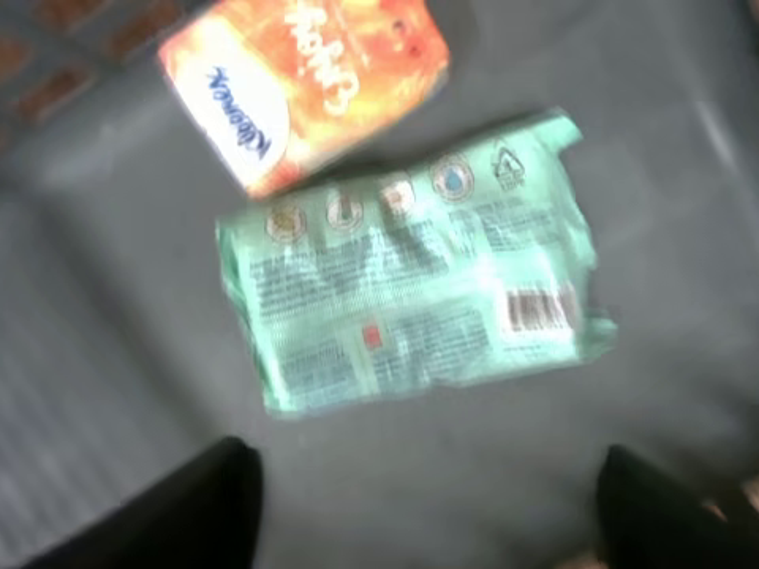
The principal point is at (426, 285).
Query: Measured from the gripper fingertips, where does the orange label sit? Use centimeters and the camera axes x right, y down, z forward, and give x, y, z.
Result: (-3.7, -9.7, 5.8)
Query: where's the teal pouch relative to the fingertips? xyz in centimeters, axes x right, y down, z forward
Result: (-0.5, -3.8, 7.1)
